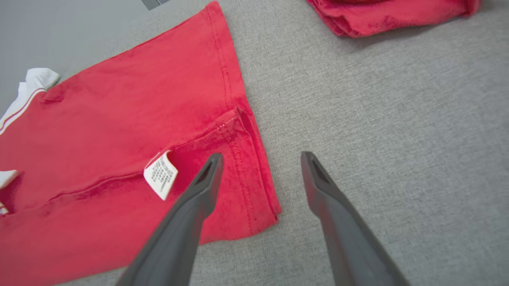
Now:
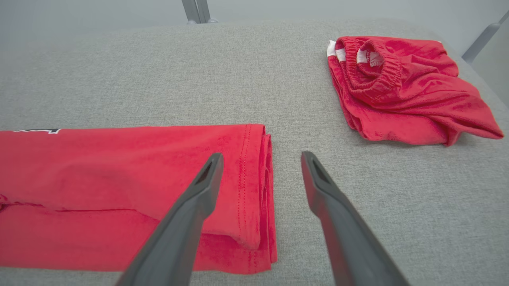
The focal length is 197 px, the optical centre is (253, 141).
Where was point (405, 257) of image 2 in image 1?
[453, 163]
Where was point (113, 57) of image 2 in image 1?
[78, 66]
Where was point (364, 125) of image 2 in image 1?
[351, 21]
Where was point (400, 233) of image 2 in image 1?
[438, 135]
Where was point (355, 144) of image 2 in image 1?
[349, 52]
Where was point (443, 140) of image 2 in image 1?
[462, 8]
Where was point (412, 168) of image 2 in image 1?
[431, 54]
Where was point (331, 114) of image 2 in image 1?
[311, 31]
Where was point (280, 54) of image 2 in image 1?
out of view
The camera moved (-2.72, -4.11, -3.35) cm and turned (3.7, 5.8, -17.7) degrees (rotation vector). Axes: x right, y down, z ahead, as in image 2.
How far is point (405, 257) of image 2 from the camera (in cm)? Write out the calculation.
In image 1: (453, 163)
Lens distortion: too large to triangulate
Depth by eye ≈ 15.6 cm
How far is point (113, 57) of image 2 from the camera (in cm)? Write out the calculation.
In image 1: (78, 66)
Lens distortion: too large to triangulate
Depth by eye ≈ 30.3 cm
